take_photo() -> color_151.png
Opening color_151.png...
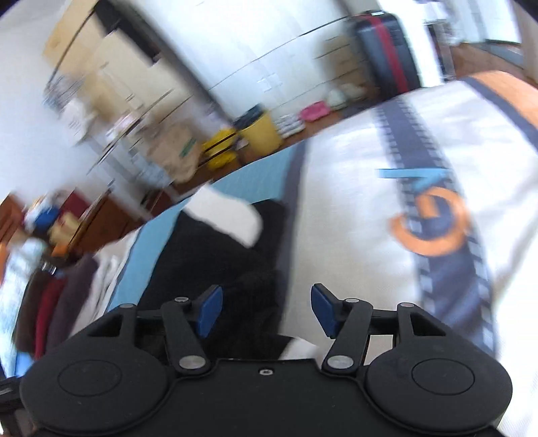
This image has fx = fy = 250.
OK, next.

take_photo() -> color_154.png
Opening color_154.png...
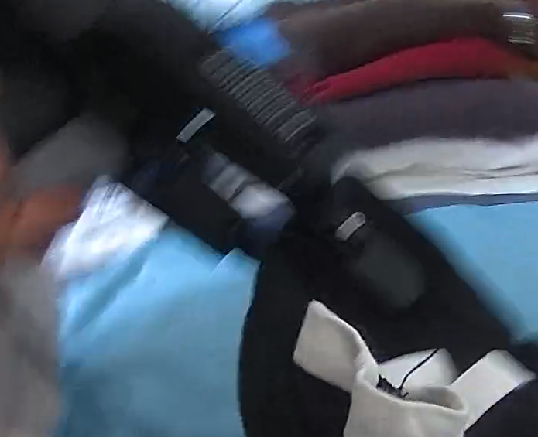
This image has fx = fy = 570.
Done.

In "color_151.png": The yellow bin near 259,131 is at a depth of 133.5 cm.
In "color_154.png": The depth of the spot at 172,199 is 25.5 cm.
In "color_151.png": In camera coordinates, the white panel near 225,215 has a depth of 30.7 cm.
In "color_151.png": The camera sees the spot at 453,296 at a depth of 14.7 cm.
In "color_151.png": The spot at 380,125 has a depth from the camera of 33.1 cm.
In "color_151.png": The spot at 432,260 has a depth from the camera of 17.7 cm.
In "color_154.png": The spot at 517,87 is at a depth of 59.1 cm.
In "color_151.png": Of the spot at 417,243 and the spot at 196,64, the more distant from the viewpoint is the spot at 196,64.
